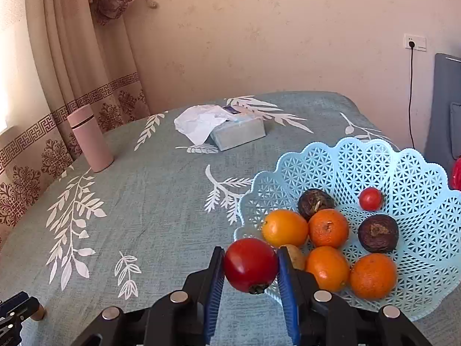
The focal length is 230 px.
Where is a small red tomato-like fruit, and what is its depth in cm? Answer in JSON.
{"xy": [250, 261], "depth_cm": 10.7}
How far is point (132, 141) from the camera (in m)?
0.540
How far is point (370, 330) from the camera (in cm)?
6.1
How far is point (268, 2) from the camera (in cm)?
77.9
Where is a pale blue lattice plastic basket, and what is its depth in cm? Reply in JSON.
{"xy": [429, 212], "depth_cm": 17.5}
